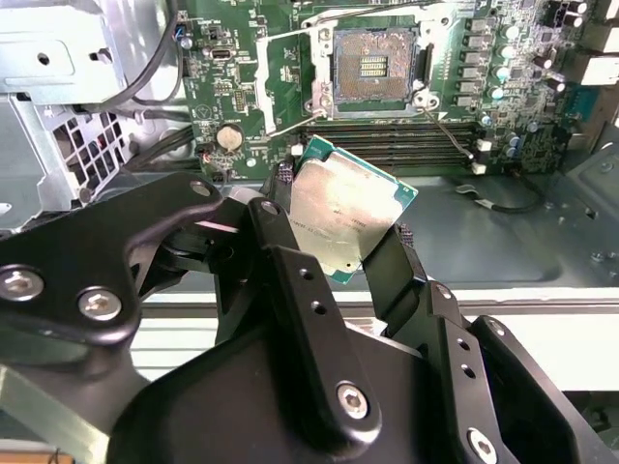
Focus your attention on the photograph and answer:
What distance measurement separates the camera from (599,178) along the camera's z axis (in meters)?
0.251

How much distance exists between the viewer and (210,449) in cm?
5.4

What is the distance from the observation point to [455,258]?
9.69 inches

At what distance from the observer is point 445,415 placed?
0.072 meters

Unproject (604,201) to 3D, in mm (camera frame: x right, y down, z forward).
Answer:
(188, -17, 240)

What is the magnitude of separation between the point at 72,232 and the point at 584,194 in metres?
0.296

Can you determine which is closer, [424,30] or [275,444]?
[275,444]

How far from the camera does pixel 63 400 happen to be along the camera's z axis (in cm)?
5.7

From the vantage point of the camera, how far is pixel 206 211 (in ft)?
0.341

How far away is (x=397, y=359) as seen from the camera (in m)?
0.088

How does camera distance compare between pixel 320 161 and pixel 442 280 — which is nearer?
pixel 320 161

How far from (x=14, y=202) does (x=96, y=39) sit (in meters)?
0.131

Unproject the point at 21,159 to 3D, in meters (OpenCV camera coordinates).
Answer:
(-0.181, -0.044, 0.239)

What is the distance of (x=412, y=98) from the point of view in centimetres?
28.8

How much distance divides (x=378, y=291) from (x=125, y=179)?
10.49 inches

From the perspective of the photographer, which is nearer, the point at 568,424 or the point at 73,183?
the point at 568,424

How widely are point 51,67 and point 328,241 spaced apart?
182 millimetres

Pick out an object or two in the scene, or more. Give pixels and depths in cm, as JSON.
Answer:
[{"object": "tilted cpu", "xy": [346, 217], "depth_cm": 15.3}, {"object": "green motherboard", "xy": [503, 134], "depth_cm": 30.6}]
